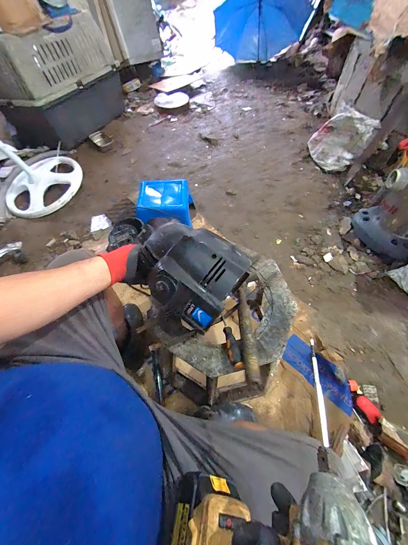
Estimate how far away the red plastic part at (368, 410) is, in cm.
74.7
